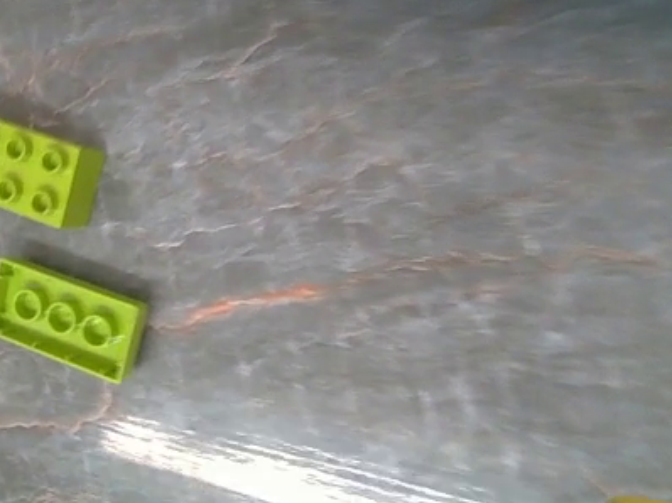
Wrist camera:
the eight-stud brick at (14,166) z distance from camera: 24.1 centimeters
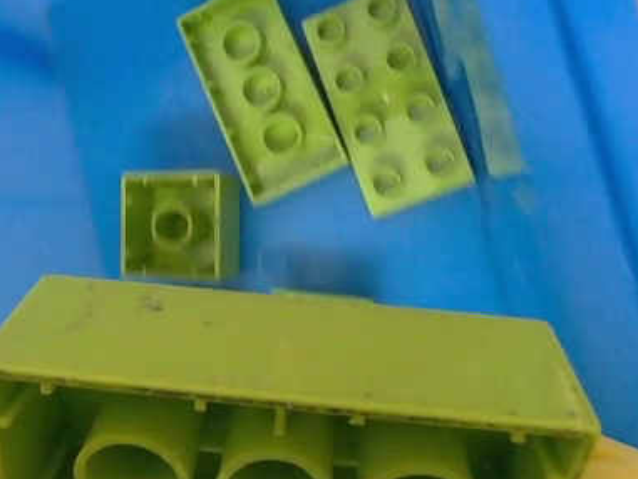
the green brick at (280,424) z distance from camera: 7.0 centimeters
